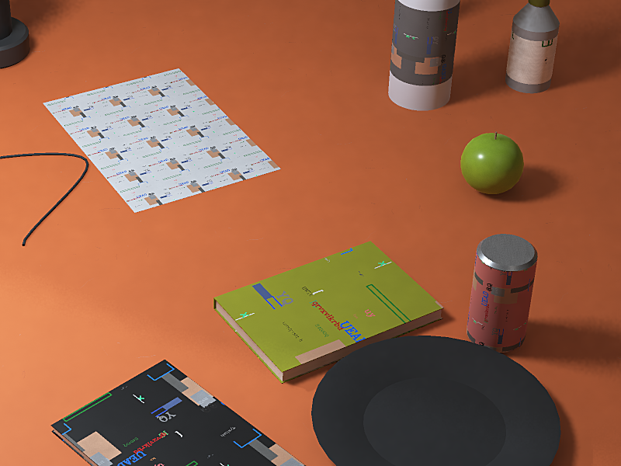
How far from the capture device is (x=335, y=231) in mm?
1803

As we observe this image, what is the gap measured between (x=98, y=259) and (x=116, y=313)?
0.347 feet

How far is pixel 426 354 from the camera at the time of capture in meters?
1.603

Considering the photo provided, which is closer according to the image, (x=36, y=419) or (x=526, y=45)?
(x=36, y=419)

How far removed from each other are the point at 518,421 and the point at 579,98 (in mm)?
699

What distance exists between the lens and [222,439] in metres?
1.489

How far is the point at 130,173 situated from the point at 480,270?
0.536 metres

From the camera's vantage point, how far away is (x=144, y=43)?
2.170 m

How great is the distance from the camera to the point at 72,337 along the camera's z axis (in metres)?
1.625

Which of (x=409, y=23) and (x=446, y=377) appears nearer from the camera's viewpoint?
(x=446, y=377)

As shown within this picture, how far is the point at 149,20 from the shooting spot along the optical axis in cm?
222.9

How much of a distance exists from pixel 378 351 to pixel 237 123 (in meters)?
0.518

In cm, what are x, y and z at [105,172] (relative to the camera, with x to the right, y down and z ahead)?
(-26.6, -7.9, 189.1)

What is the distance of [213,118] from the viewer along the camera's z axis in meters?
2.006

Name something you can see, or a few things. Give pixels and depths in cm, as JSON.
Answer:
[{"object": "can", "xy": [501, 292], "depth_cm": 157.2}]

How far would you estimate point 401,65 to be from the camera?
2.014 m

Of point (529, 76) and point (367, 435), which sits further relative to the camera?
point (529, 76)

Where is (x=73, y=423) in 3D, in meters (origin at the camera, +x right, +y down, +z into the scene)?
(-0.244, 0.196, 1.500)
